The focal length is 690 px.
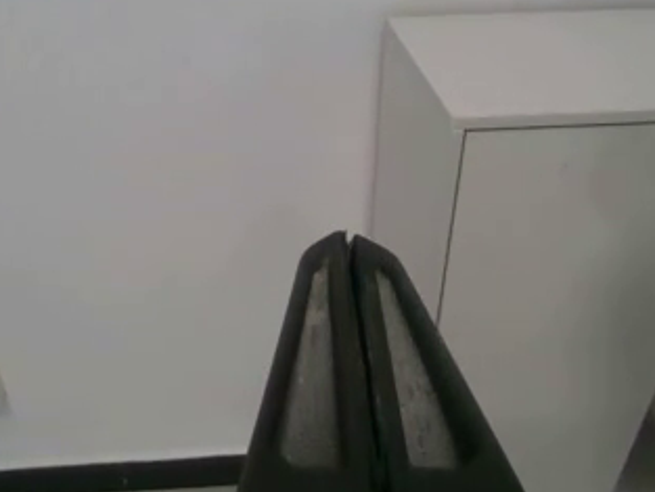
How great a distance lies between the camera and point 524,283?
0.52m

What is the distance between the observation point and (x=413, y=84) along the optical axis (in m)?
0.55

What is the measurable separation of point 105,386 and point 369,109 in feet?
1.59

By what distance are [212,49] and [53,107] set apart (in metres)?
0.17

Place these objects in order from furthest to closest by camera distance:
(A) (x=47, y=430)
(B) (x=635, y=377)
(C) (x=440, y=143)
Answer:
1. (A) (x=47, y=430)
2. (B) (x=635, y=377)
3. (C) (x=440, y=143)

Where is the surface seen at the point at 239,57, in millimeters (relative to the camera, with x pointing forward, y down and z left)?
(667, -179, 85)

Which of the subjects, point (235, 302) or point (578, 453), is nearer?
point (578, 453)

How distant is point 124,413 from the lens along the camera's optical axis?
90.7cm

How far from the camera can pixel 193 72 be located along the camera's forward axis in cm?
66.9

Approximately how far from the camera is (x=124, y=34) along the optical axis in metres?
0.64

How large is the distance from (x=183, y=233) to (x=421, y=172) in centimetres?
32.3

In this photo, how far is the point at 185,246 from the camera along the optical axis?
30.41 inches

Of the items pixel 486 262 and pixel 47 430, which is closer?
pixel 486 262

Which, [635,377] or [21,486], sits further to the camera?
[21,486]

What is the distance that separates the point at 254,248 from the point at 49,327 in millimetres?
271

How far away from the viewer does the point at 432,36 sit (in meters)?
0.60

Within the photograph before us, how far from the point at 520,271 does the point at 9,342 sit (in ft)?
2.03

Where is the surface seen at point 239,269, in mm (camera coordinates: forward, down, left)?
(799, 27, 103)

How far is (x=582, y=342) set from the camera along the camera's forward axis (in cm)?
57.3

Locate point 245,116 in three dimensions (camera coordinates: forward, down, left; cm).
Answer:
(69.9, -13.0, 8.3)

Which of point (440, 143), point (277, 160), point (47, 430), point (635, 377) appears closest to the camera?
point (440, 143)

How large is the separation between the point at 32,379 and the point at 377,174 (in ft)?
1.66

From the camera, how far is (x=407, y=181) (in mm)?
598
